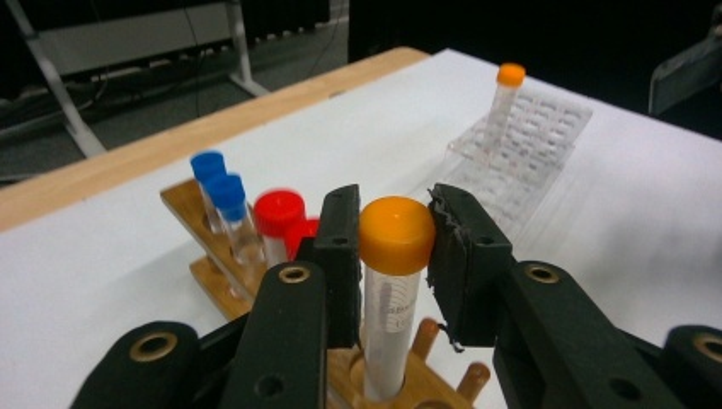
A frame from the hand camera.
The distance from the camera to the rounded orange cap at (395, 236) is 9.0 cm.
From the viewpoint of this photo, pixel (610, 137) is 46.6 cm away.
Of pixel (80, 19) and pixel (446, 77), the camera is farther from pixel (80, 19).
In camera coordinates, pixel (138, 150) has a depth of 43.0 cm.
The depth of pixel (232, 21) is 164.4 cm.
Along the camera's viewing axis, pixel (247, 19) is 220.7 cm out.
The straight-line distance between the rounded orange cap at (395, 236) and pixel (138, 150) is 43.9 cm.
